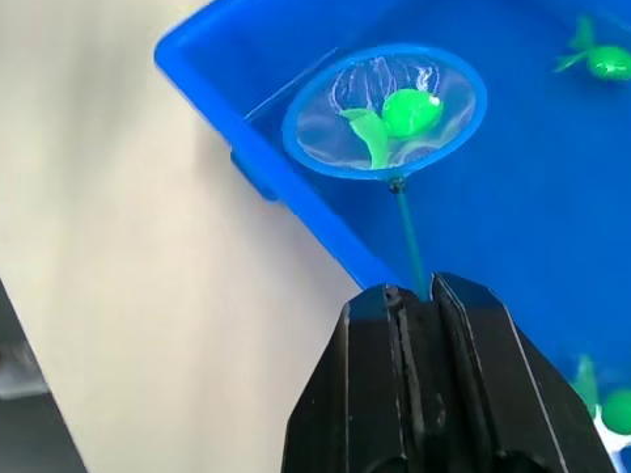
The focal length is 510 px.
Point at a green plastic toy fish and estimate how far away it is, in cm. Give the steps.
Position in the image: (402, 115)
Opposite edges: (361, 140), (434, 97)
Apparent size = √((434 − 361)² + (140 − 97)²) = 85 px
Physical size ≈ 3.3 cm
Distance from the camera = focal length × physical size / apparent size = 510 × 3.3 / 85 = 19.8 cm
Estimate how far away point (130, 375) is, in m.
0.26
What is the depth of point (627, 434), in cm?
18.6
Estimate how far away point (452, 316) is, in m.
0.07
